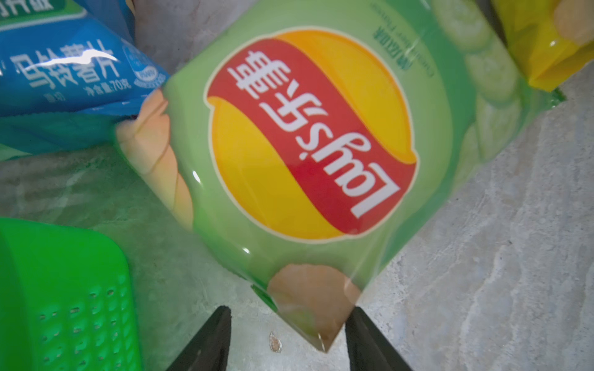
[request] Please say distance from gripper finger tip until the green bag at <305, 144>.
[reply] roughly 70 millimeters
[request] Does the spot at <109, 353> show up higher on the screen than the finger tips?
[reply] no
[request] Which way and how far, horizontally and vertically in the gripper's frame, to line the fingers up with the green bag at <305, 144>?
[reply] 5 millimeters to the right; 68 millimeters up
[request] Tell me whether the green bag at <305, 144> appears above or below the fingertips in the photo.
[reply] above
